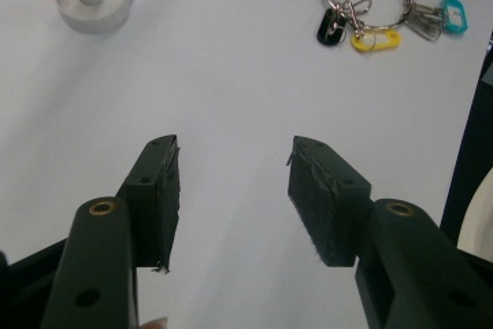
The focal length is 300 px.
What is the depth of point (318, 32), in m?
0.266
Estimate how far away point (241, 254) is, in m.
0.202
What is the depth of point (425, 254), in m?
0.059
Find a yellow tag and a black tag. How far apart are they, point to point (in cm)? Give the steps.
Yellow tag: at (378, 40), depth: about 26.8 cm
Black tag: at (332, 28), depth: about 26.3 cm
Difference in the image plane: about 4.5 cm
Depth difference = 26.8 - 26.3 = 0.5 cm
Straight-line distance = sqrt(difference in the image plane^2 + depth difference^2) = sqrt(4.5^2 + 0.5^2) = 4.5 cm
